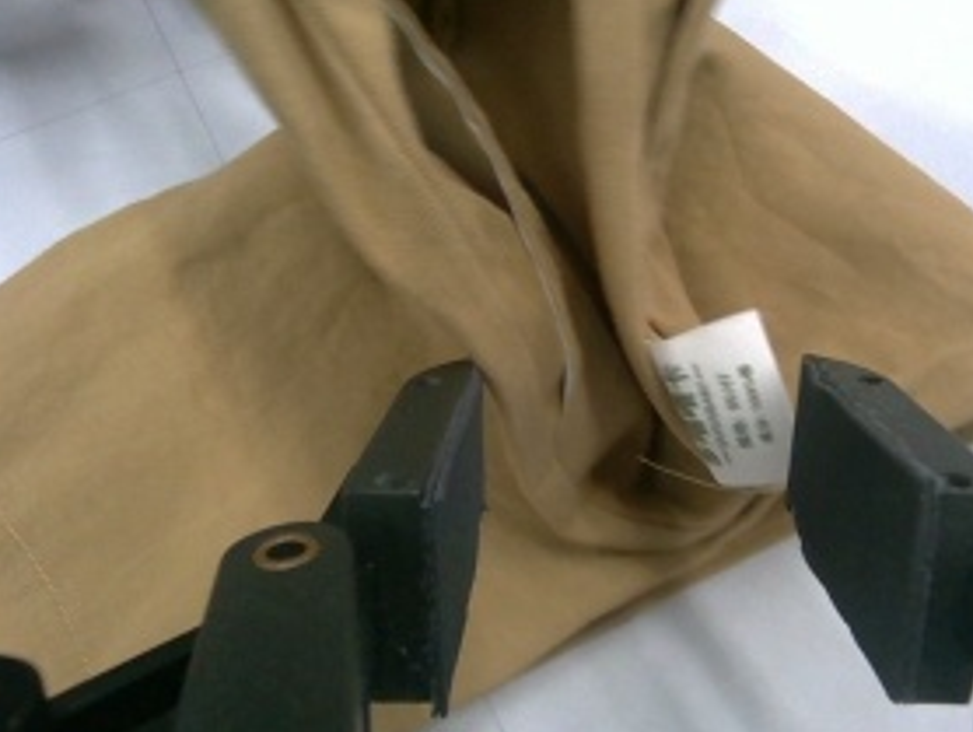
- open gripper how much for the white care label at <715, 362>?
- 0.015 m
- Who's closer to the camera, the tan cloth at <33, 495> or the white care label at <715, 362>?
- The white care label
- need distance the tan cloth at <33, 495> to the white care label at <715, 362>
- 0.155 m
